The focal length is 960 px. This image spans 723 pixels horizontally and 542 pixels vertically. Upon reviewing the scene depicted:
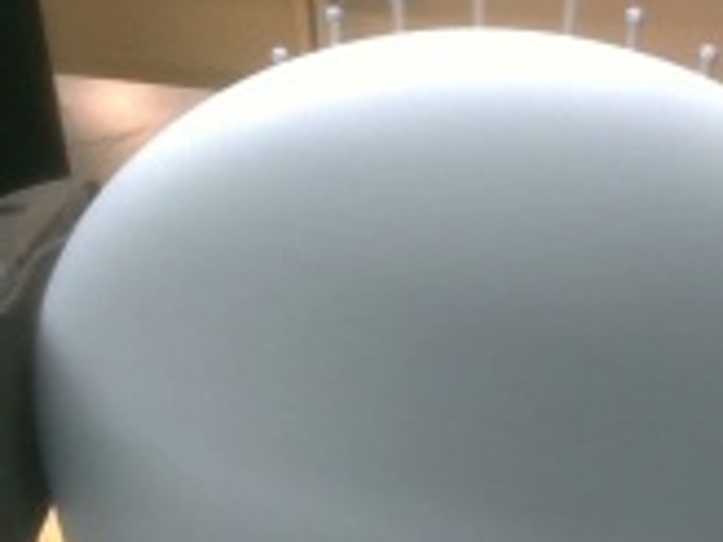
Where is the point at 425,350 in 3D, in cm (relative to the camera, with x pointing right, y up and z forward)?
(0.4, -0.5, 6.9)

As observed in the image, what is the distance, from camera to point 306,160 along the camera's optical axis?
7.1 cm

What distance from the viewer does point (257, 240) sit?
0.232 feet

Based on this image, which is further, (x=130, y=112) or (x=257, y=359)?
(x=130, y=112)

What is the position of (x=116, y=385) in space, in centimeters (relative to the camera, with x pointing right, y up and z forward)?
(-1.9, -0.9, 7.5)

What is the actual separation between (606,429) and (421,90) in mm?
28

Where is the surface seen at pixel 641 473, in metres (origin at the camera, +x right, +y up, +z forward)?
(0.020, -0.014, 0.070)

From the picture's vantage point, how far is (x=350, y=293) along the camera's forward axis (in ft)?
0.23

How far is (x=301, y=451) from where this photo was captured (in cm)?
7.1

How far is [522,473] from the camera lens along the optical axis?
0.07 m

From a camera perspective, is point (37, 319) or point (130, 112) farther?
point (130, 112)

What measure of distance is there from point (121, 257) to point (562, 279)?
0.03 meters

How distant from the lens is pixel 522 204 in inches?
2.69

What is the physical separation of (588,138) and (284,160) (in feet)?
0.07

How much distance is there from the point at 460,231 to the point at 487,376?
0.034ft

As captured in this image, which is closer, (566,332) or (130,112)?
(566,332)

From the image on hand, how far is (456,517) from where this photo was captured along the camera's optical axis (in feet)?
0.23

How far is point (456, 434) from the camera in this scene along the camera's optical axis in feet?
0.23

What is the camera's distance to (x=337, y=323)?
0.07 meters
